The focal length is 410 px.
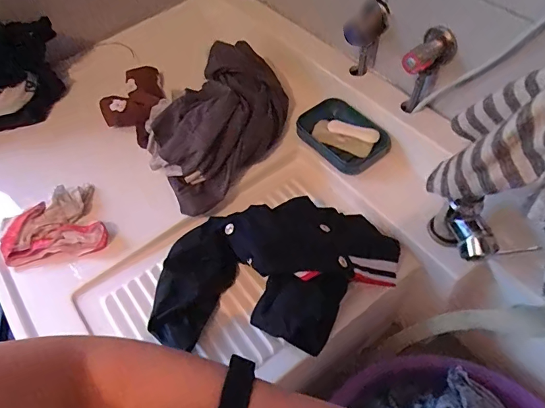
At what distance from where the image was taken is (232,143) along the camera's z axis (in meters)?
0.587

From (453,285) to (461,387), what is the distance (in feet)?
0.404

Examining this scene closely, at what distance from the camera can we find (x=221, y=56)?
654mm

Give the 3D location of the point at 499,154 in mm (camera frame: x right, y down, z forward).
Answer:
(201, -44, 379)

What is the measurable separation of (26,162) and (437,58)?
66.9 centimetres

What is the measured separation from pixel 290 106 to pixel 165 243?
0.291 metres

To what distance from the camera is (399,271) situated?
1.861 ft

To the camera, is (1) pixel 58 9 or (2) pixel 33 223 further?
(1) pixel 58 9

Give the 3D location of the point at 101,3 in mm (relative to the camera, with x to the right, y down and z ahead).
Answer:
(-281, -330, 660)

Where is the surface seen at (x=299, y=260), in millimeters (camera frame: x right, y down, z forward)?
(33, 71, 521)

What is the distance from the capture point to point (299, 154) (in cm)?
65.0

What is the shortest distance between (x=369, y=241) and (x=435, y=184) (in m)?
0.133

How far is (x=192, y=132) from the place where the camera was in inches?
22.54

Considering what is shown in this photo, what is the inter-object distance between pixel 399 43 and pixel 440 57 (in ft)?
0.319

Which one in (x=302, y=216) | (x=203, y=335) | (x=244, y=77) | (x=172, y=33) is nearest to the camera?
(x=203, y=335)

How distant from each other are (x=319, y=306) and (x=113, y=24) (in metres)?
0.643

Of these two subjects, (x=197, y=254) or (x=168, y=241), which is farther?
(x=168, y=241)

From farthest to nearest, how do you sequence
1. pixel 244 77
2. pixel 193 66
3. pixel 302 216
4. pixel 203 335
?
pixel 193 66 > pixel 244 77 > pixel 302 216 > pixel 203 335

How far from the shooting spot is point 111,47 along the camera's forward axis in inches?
30.22

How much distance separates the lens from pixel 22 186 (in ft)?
2.475

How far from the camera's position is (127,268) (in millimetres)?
546

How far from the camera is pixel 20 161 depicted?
0.691 meters

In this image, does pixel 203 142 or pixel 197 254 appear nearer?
pixel 197 254
